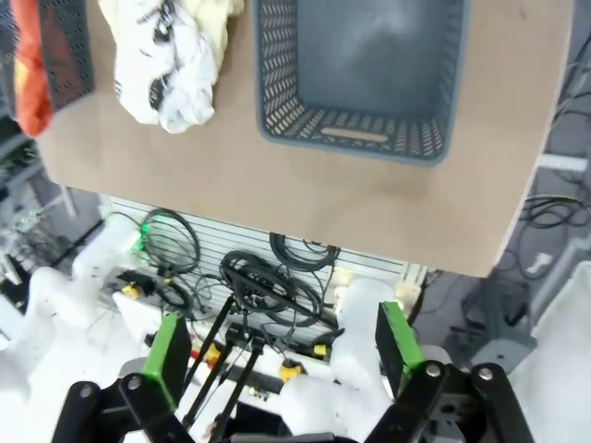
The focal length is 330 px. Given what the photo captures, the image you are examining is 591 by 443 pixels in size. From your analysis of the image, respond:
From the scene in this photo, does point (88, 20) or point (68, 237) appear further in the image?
point (68, 237)

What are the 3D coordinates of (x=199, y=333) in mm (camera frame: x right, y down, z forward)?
(-358, 390, 1188)

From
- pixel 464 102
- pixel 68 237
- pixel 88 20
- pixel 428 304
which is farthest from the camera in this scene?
pixel 68 237

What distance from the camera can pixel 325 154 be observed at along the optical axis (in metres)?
0.524

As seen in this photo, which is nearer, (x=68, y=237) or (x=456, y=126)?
(x=456, y=126)

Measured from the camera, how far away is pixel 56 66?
1.516 feet

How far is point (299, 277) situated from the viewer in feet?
3.040

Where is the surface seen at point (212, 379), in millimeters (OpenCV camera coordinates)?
(-269, 488, 999)

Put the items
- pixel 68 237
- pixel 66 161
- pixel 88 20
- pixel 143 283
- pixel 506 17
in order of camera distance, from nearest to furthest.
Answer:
1. pixel 506 17
2. pixel 88 20
3. pixel 66 161
4. pixel 143 283
5. pixel 68 237

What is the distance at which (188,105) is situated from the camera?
0.509m

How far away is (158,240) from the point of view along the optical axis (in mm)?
1044

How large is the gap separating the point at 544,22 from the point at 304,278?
813 millimetres

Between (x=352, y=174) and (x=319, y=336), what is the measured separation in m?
0.681

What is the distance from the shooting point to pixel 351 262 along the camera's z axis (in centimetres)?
82.8

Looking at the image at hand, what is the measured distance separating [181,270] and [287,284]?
1.236ft

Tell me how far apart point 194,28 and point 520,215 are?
153.1 cm

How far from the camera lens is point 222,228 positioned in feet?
2.996

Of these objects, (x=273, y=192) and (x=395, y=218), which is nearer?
(x=395, y=218)

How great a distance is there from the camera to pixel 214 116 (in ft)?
1.789

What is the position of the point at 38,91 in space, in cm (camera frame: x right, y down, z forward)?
(-49.0, -26.3, 46.4)

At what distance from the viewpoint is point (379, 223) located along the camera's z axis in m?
0.567

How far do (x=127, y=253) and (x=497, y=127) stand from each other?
3.397 ft

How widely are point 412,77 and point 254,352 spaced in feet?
3.215
